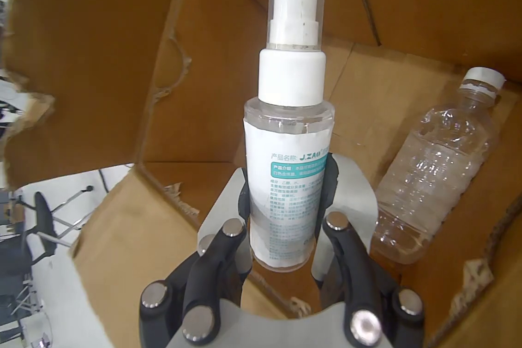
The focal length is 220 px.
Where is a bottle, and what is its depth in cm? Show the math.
Pixel: (288, 123)
Edge pixels: (244, 112), (333, 112)
Size in pixels = 333 − 244 = 89 px
Actual size ≈ 3.8 cm
Distance from the camera = focal length × actual size ÷ size in pixels = 220 × 3.8 ÷ 89 = 9.4 cm
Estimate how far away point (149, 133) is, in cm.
22.9
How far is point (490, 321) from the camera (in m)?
0.08
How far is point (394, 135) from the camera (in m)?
0.24
